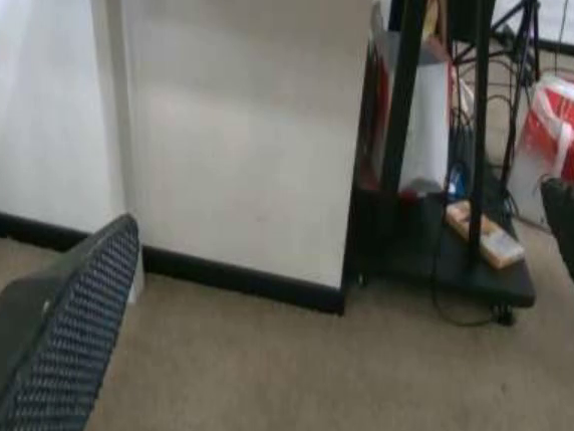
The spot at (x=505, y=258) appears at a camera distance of 106 cm.
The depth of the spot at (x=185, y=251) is 104 cm.
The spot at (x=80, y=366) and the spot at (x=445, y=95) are 108 cm apart.
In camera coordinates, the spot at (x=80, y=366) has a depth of 10 cm.
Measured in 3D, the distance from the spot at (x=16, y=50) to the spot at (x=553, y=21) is 267 cm.
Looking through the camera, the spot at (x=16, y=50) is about 92 cm away.
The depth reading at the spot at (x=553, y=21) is 261 cm.
